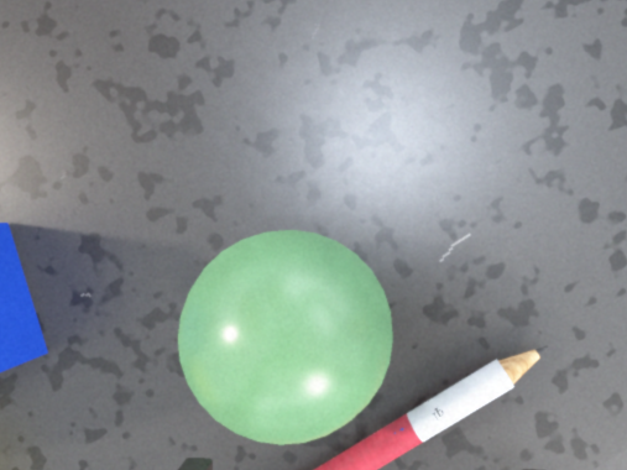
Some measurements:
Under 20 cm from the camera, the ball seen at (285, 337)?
Yes.
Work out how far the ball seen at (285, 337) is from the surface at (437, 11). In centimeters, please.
11.3 cm.
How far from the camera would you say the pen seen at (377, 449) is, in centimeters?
18.1 cm.
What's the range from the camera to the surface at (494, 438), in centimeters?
18.5 cm.
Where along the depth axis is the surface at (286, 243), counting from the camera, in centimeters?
15.0 cm.
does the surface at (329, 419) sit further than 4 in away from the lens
Yes.
